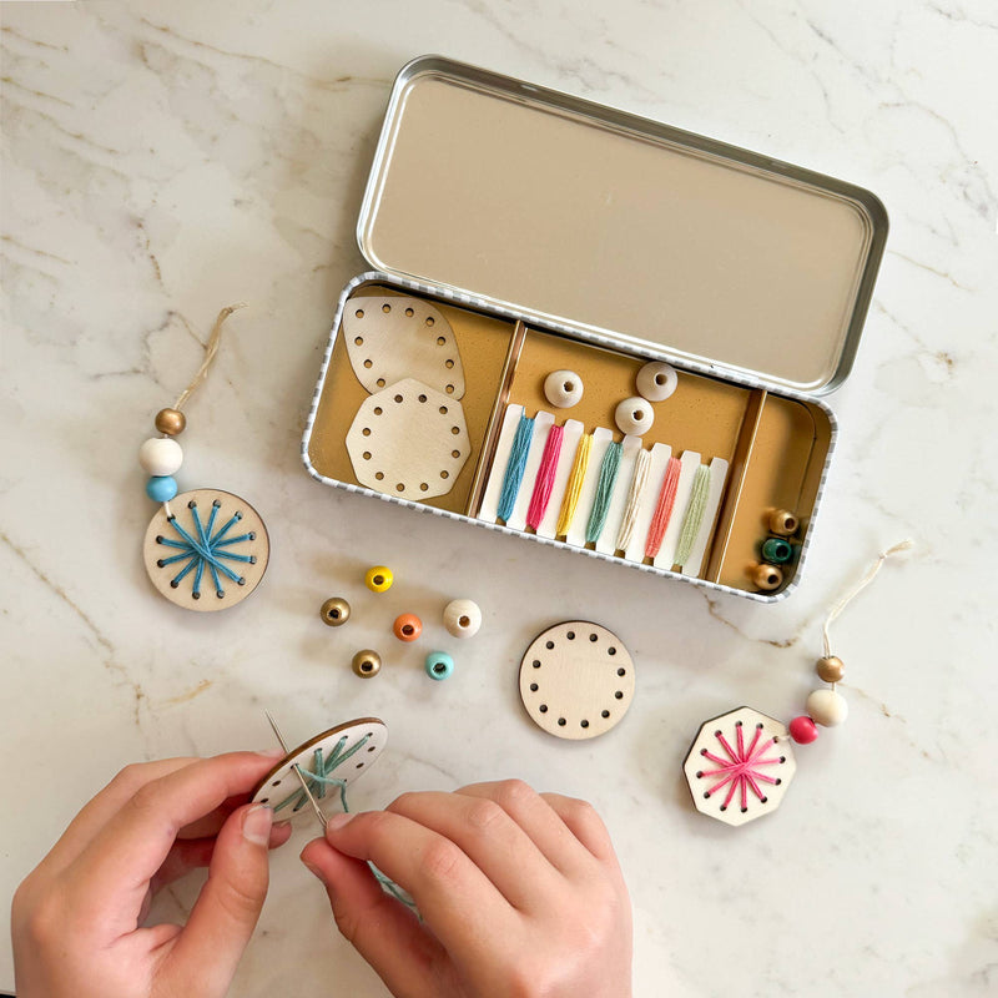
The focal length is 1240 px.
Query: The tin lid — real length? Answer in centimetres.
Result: ~19.1 cm
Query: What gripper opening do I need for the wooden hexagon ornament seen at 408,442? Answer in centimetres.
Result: ~4.5 cm
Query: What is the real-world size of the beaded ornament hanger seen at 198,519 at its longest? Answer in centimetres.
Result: ~10.9 cm
